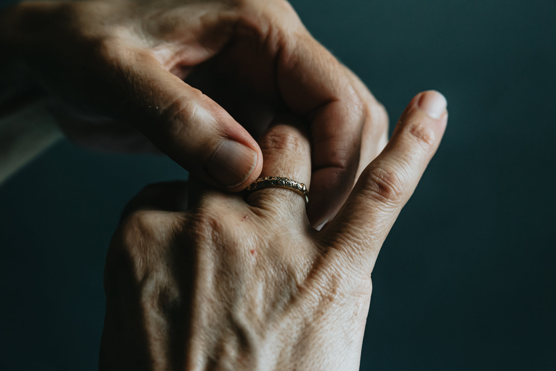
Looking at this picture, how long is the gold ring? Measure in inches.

0.7 inches

